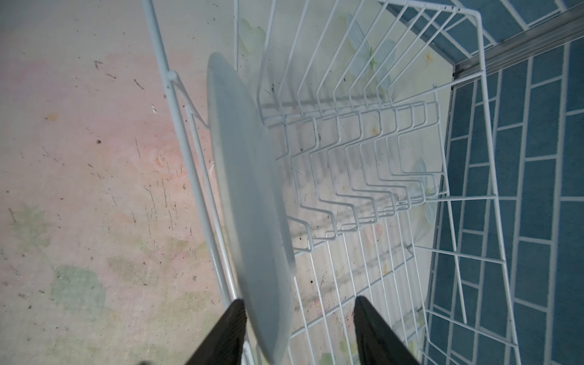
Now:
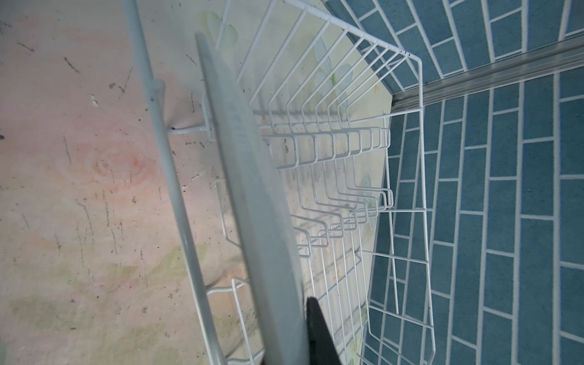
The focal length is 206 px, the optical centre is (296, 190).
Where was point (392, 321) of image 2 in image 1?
[462, 333]
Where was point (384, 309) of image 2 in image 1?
[450, 317]
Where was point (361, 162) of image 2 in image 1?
[410, 146]
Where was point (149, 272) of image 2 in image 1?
[197, 246]
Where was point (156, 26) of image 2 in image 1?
[196, 42]
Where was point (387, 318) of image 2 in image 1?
[455, 328]
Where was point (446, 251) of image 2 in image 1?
[539, 250]
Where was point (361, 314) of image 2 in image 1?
[416, 318]
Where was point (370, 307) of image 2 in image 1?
[433, 314]
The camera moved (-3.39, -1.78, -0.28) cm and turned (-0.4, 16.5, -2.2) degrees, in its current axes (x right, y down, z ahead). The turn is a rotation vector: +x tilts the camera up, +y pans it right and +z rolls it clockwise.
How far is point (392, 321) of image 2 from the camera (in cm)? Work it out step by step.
In image 1: (462, 333)
Lens distortion: small, but non-square pixels can throw off triangulation
Depth ≈ 46.2 cm
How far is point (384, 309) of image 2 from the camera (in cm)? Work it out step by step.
In image 1: (450, 317)
Lens distortion: small, but non-square pixels can throw off triangulation
Depth ≈ 47.6 cm
